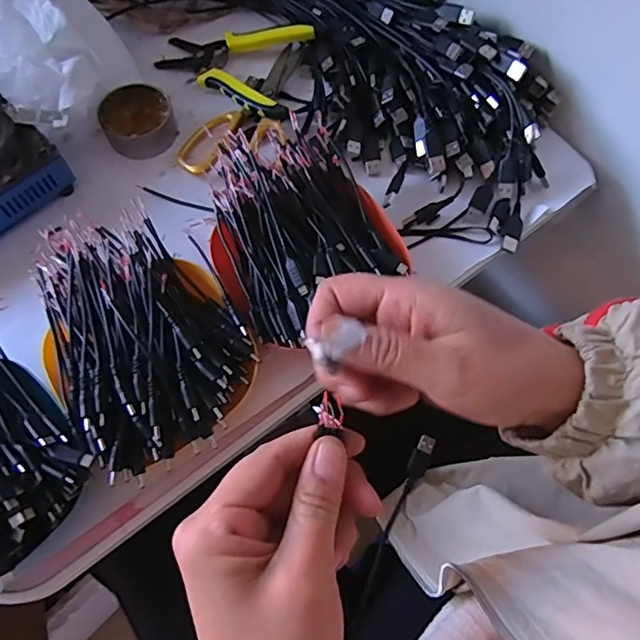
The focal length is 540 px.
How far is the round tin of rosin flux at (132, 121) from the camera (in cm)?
49.0
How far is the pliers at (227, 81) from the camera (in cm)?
52.0
